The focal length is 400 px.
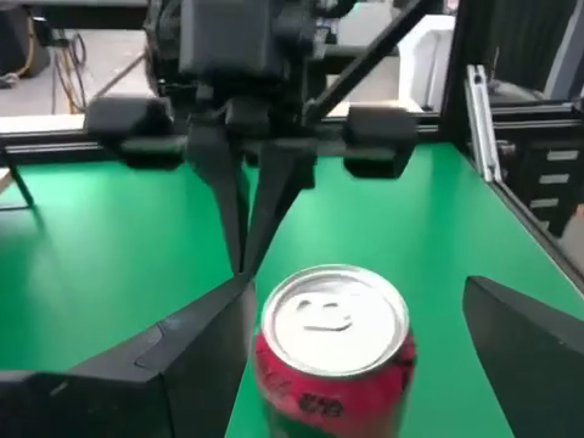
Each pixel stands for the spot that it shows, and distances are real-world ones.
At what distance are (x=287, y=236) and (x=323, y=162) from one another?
0.159 meters

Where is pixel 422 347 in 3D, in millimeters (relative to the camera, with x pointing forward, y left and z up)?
(273, -94, -92)

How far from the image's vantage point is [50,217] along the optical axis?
17.02 inches

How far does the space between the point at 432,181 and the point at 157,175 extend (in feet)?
1.092

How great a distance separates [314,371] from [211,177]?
13.0 cm

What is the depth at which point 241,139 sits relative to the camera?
22.8 centimetres

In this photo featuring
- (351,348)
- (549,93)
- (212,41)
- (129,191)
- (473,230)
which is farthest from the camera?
(549,93)

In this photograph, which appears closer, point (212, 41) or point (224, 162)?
point (212, 41)

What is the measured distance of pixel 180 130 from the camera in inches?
9.70

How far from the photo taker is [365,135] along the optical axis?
0.691ft

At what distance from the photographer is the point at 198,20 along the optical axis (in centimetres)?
17.2

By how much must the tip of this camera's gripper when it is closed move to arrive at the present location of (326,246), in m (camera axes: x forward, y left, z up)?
(0.264, -0.014, -0.006)

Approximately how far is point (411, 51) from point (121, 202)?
2555mm

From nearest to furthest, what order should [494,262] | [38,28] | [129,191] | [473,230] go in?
[494,262] < [473,230] < [129,191] < [38,28]

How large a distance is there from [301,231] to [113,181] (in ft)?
0.809

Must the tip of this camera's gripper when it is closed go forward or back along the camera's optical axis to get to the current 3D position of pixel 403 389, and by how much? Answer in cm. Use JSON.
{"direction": "forward", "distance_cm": 3.2}

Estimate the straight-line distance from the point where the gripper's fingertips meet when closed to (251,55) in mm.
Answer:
117

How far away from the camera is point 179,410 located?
6.4 cm

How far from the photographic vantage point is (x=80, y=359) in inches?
11.22

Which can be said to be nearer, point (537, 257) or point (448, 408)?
point (448, 408)

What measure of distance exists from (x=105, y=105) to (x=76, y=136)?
38.6 cm

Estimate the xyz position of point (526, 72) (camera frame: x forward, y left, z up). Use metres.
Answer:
(2.387, -1.497, 0.938)

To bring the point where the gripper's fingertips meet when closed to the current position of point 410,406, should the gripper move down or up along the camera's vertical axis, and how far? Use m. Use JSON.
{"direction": "down", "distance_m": 0.097}

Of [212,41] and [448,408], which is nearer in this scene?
[212,41]

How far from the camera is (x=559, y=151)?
1.713 feet

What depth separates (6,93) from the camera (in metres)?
3.315

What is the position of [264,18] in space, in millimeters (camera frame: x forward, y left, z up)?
(170, 11, 86)
